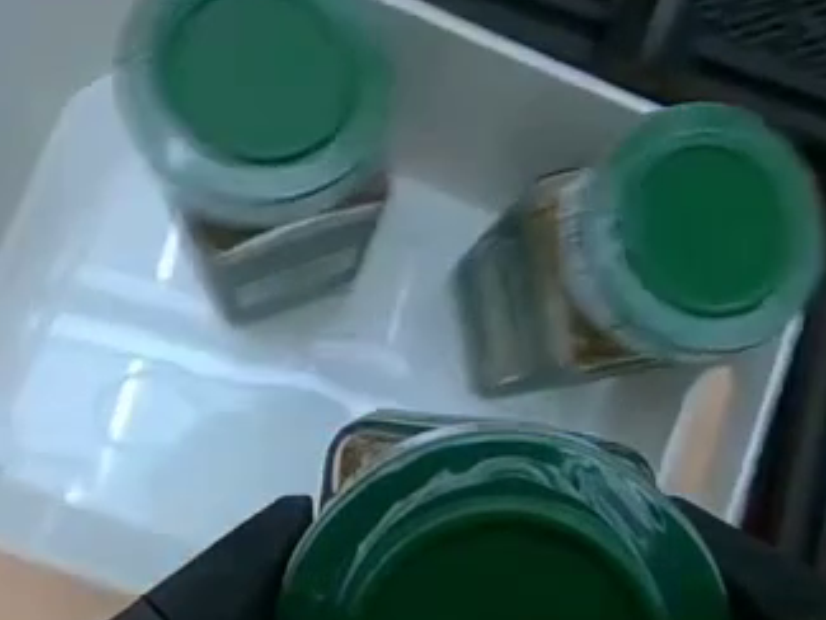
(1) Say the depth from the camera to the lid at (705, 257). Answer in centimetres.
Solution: 14.0 cm.
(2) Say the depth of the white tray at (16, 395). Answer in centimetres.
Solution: 22.7 cm.
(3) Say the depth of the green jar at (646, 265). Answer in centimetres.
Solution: 13.9 cm.
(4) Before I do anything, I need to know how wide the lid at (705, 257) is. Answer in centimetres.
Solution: 4.4 cm.
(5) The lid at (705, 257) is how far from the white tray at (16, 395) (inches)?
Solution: 7.2 in.
